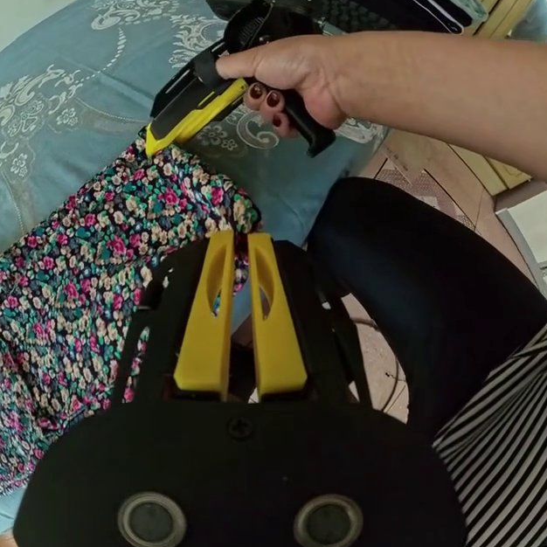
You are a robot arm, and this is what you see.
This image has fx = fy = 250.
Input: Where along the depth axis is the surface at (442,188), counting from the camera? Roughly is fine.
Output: 144 cm
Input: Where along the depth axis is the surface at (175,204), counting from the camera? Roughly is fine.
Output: 34 cm
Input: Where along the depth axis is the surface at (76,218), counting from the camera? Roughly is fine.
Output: 32 cm
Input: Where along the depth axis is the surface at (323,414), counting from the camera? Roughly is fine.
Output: 6 cm
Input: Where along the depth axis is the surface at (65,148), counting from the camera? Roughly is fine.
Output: 36 cm
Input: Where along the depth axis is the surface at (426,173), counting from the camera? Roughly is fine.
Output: 142 cm
